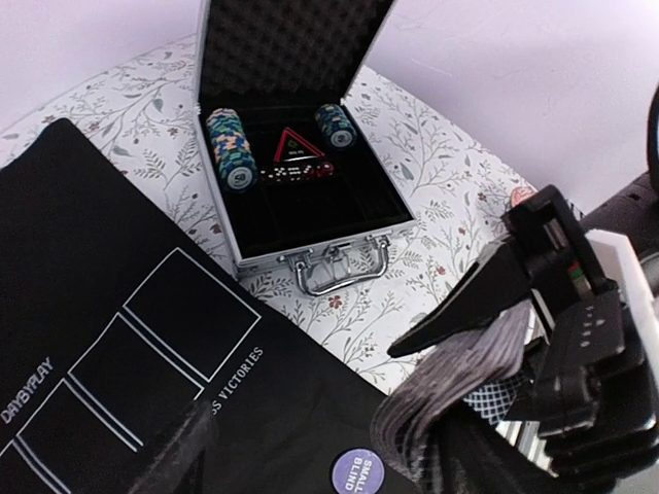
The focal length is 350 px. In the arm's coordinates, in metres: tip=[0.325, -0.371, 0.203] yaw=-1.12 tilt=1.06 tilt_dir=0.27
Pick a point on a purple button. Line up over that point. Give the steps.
Purple button: pixel (357, 473)
Going straight down, the gripper lands at: (254, 434)
Error right in the picture ≈ 0.086 m
Error up in the picture ≈ -0.033 m
Picture right, in the arm's axes = (cos(yaw), sin(yaw)) = (cos(-1.12), sin(-1.12)) = (0.436, -0.900)
Picture up, in the arm's axes = (-sin(yaw), cos(yaw)) = (0.900, 0.436)
Move = error right × picture right + error up × picture up = 0.086 × (0.436, -0.900) + (-0.033) × (0.900, 0.436) = (0.008, -0.092) m
Target = tip + move = (0.325, -0.371) + (0.008, -0.092) = (0.333, -0.463) m
Length of the move = √(0.008² + (-0.092)²) = 0.092 m
Lined up before moving (within 0.02 m)? 0.092 ≥ 0.02, so no
